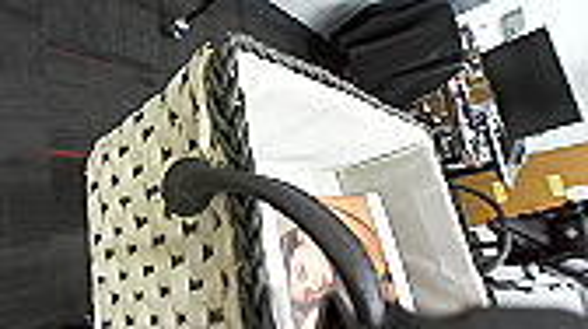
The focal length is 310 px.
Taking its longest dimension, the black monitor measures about 54 cm.
